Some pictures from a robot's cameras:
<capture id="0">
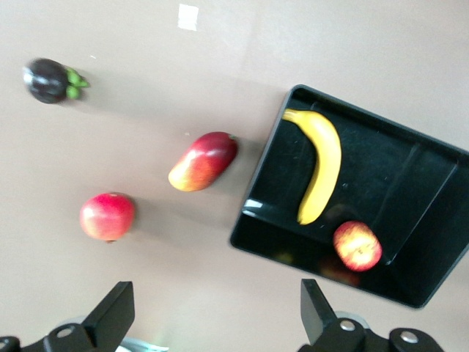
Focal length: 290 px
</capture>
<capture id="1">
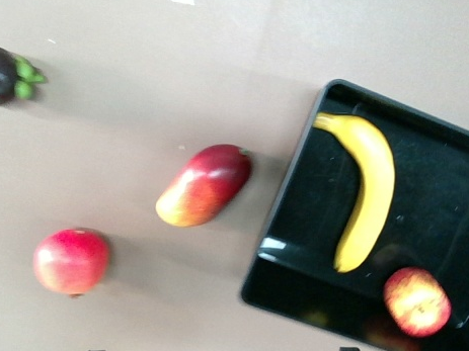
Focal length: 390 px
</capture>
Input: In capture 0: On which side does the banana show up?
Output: right
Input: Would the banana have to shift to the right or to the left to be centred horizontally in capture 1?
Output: left
